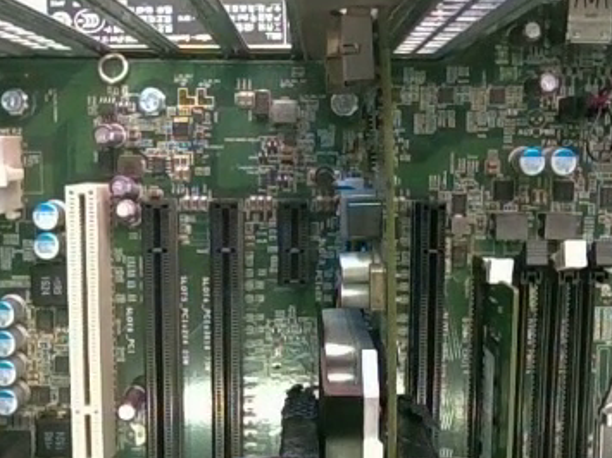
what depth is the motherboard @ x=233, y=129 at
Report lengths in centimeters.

20.7 cm

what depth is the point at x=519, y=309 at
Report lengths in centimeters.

21.0 cm

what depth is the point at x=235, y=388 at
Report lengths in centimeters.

21.5 cm

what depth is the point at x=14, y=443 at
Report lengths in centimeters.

20.7 cm

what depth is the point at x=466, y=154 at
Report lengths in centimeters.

20.7 cm

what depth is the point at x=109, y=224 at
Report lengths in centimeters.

20.6 cm

